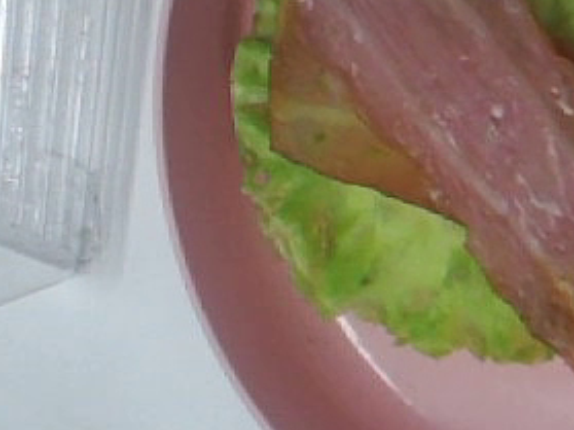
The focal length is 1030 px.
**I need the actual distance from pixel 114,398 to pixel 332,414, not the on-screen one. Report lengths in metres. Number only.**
0.101

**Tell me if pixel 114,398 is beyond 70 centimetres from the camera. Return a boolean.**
False

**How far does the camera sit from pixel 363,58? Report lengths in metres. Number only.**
0.223

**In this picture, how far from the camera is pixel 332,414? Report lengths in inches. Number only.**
10.1

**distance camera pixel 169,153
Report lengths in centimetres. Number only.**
26.1

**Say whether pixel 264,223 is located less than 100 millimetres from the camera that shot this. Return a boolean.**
False

